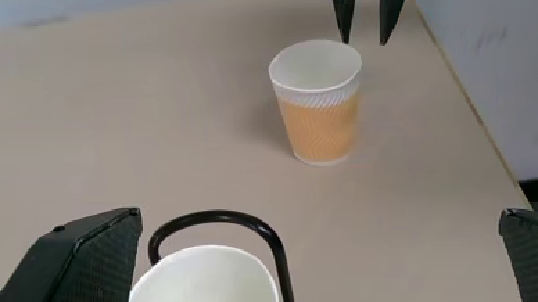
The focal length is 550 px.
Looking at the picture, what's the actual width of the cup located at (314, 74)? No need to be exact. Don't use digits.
Two inches
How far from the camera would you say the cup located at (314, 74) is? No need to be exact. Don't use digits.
Seventeen inches
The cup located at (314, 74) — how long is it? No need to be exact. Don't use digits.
Four inches
